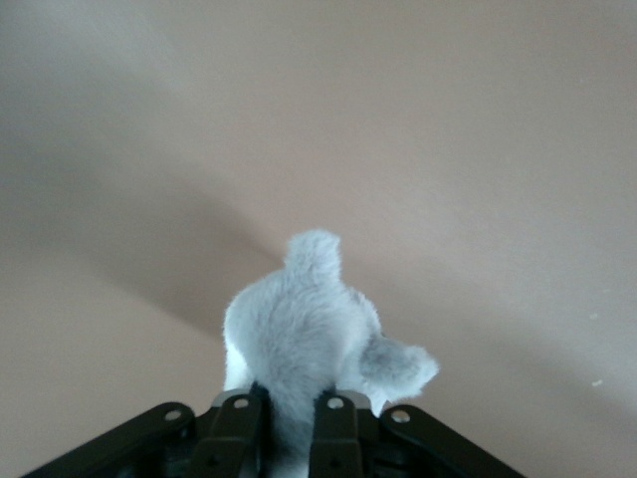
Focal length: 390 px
Looking at the grey plush toy at pixel (304, 333) and the point at (214, 251), the camera sits closer to the grey plush toy at pixel (304, 333).
In the comparison between the point at (143, 422) and the point at (235, 231), the closer to the camera is the point at (143, 422).
Looking at the point at (106, 377) and the point at (279, 449), the camera sits closer to the point at (279, 449).
From the viewpoint of this photo, the point at (622, 18) is 29 cm away.
The point at (328, 112) sits 28 cm from the camera.
The distance from the point at (235, 231) to the grey plush toy at pixel (304, 333) is 17 cm.
The vector from the point at (214, 251) to the point at (622, 18) has a length of 35 cm.
As the crow flies, the point at (328, 112) to the point at (279, 449) is 22 cm.
